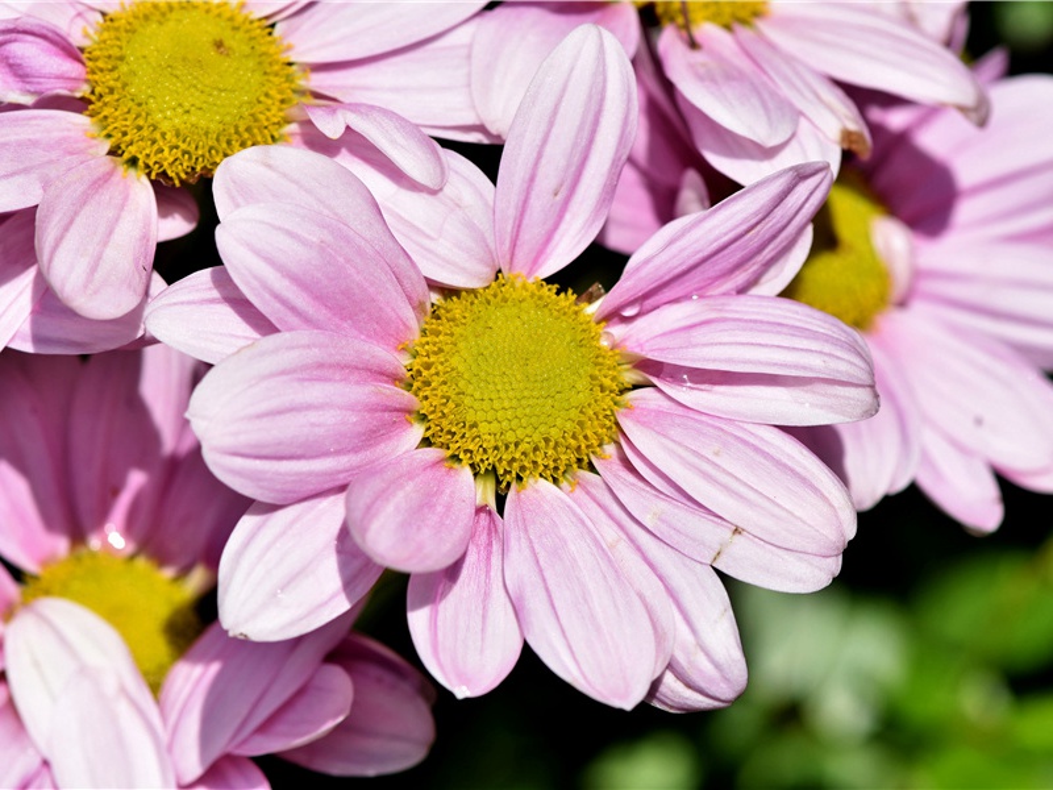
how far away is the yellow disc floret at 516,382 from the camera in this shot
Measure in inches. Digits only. 6.1
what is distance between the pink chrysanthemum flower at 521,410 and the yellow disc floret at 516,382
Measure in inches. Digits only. 0.1
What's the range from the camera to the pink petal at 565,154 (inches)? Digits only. 6.0
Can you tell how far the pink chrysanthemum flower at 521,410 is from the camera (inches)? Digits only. 6.1
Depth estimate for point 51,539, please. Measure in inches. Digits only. 6.9
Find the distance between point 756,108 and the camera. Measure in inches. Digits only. 6.2
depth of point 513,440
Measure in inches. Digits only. 6.1
